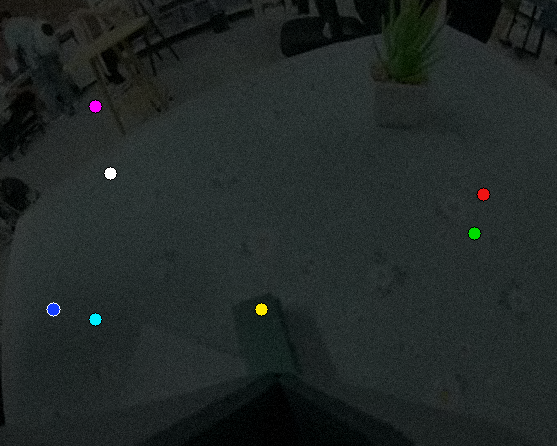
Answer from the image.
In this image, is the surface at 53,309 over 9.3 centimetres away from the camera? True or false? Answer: true
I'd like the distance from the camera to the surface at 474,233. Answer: 15.5 centimetres or so.
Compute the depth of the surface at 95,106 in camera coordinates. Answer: 239.5 centimetres, roughly.
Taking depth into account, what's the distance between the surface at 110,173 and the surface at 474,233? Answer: 36.8 centimetres
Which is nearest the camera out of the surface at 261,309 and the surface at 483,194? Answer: The surface at 261,309, by the look of it.
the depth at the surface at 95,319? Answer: I'd say 16.8 centimetres.
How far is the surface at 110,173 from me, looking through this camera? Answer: 26.4 centimetres.
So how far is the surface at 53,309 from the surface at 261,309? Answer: Best guess: 21.9 centimetres.
